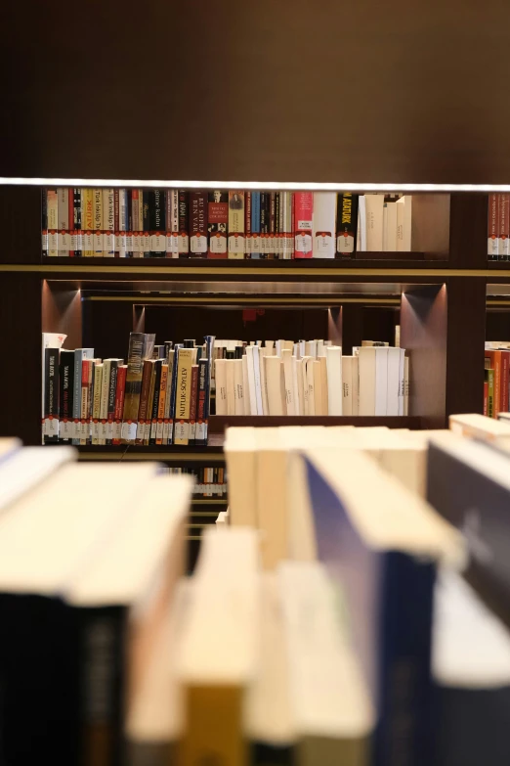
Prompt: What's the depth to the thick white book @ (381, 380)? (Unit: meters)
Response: I'd estimate 2.229 m.

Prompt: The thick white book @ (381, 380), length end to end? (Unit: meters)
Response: 0.159 m.

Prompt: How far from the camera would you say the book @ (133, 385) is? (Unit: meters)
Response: Roughly 2.153 m.

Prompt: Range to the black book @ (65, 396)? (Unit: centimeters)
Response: About 213.0 cm from the camera.

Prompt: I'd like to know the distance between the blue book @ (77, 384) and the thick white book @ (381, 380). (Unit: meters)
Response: Around 0.706 m, point to point.

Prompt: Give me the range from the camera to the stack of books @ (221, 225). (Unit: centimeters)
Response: That's 210.7 cm.

